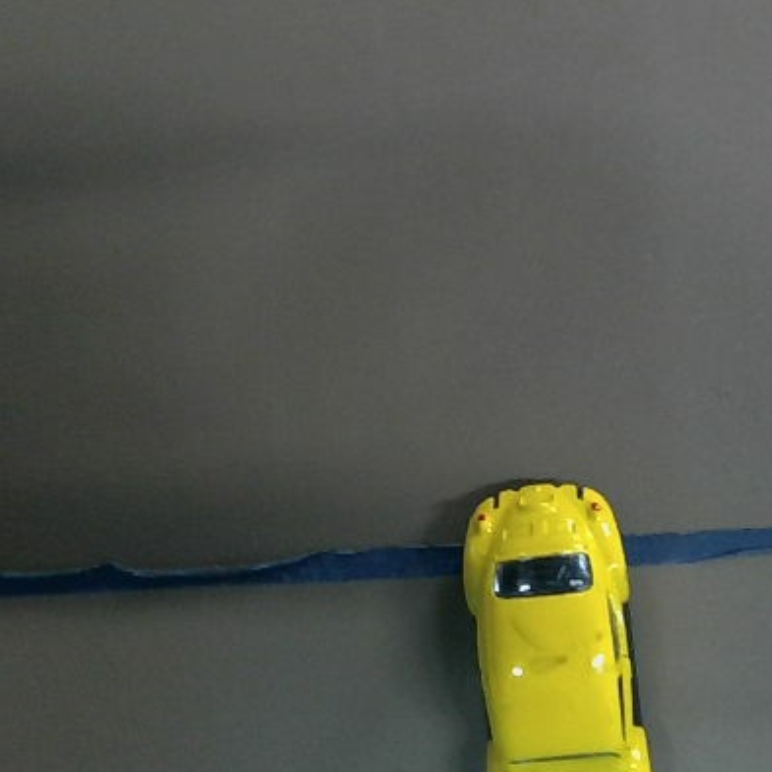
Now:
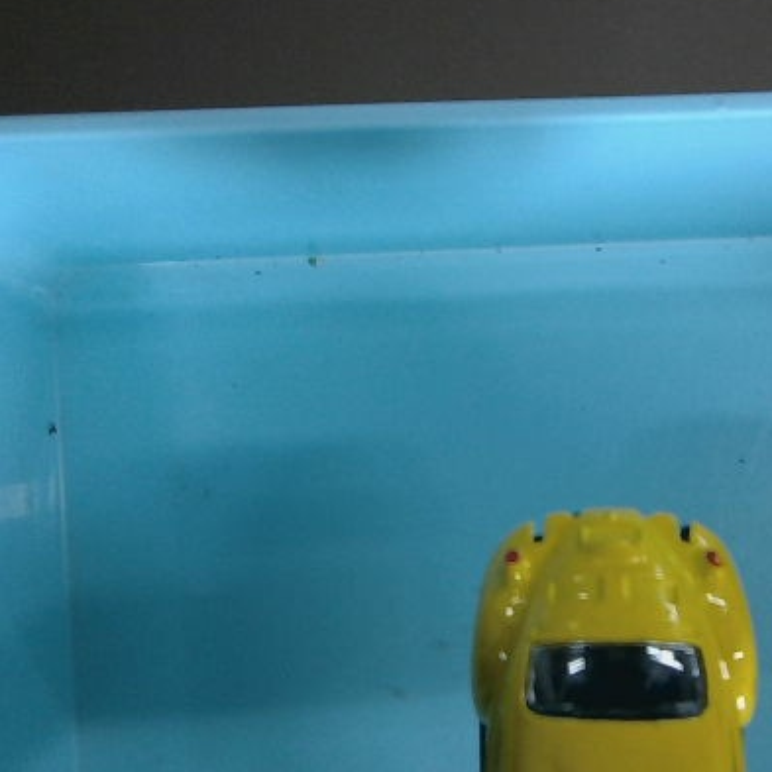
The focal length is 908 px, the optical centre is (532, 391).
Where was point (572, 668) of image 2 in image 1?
moved
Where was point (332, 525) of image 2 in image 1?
out of view
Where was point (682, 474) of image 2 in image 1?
out of view
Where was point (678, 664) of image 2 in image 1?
moved
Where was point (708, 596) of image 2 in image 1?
moved
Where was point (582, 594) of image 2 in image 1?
moved
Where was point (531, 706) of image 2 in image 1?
moved
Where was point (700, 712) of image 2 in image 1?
moved
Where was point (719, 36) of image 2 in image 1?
out of view
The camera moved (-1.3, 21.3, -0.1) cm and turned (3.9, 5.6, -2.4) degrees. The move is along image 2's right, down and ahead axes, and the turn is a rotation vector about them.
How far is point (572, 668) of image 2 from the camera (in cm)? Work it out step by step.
In image 1: it moved, so can't triangulate
Depth ≈ 12.9 cm
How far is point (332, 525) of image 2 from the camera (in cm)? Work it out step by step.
In image 1: out of view, so can't triangulate
Depth ≈ 26.4 cm
